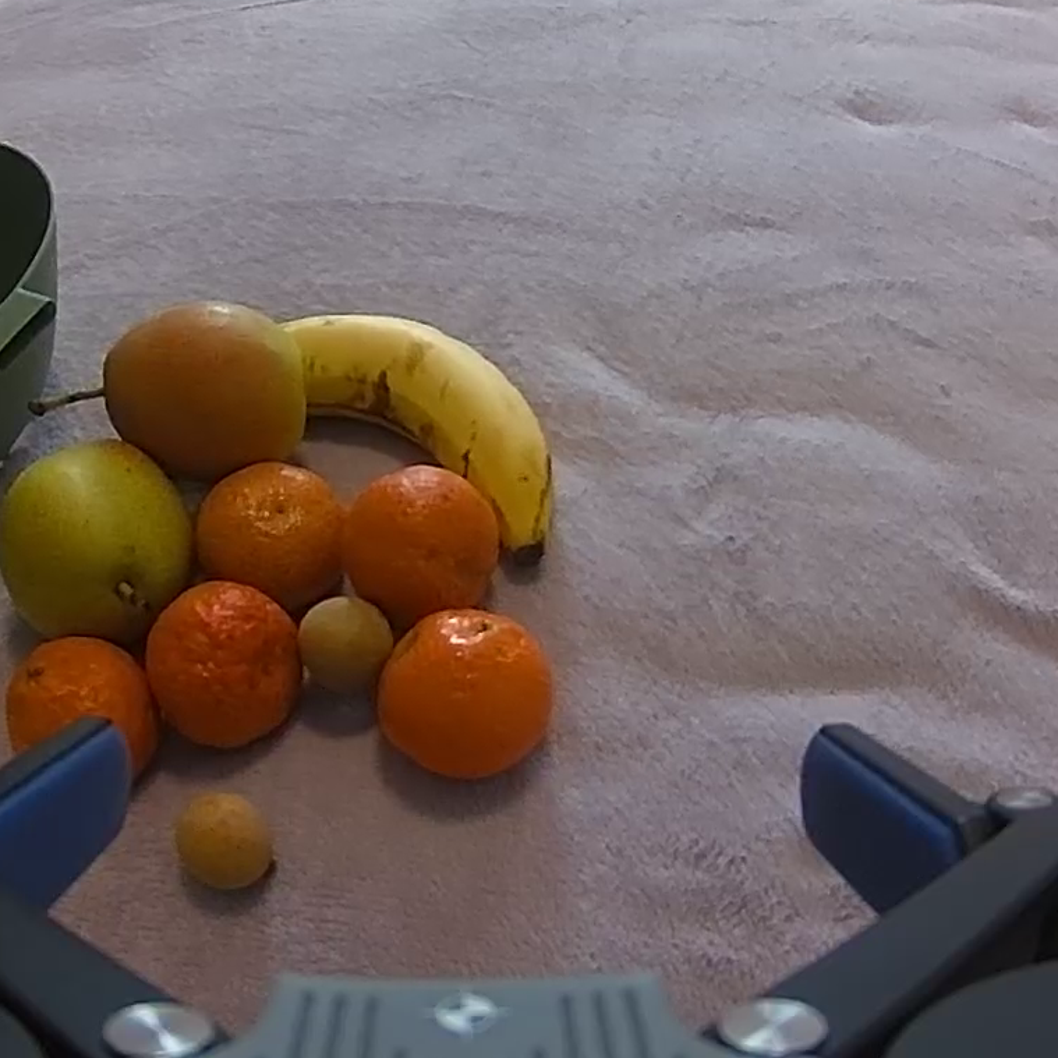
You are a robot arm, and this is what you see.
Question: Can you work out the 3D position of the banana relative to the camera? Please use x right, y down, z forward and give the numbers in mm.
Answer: (-10, -29, 347)

